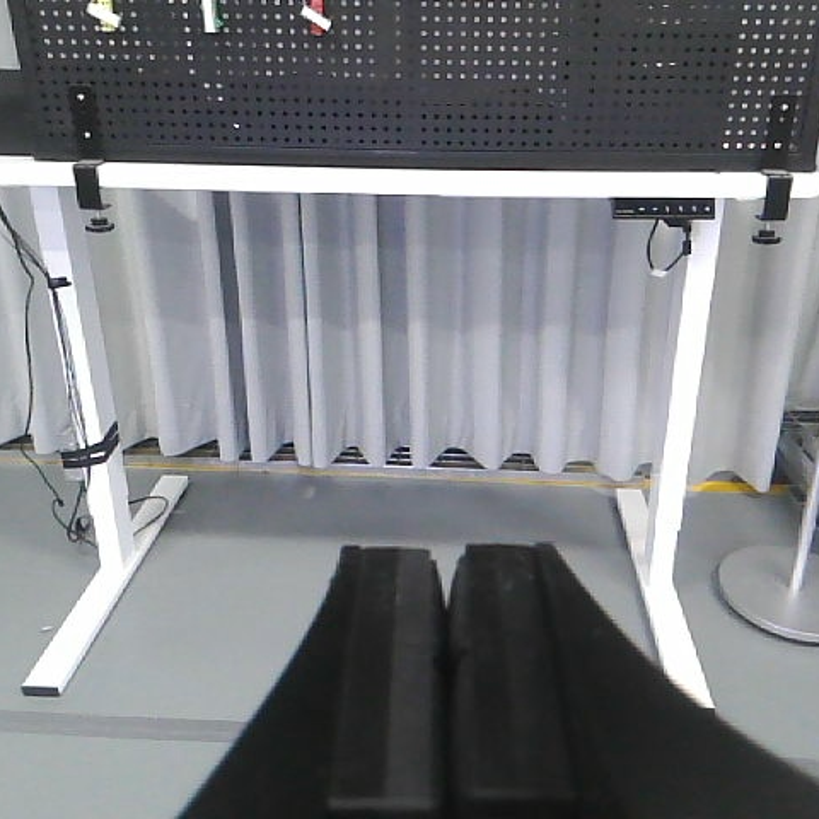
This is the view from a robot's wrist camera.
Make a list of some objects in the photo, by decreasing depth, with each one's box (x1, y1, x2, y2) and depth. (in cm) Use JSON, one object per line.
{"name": "metal stand", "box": [22, 188, 188, 696], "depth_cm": 166.6}
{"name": "metal stand", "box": [616, 200, 723, 708], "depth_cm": 159.0}

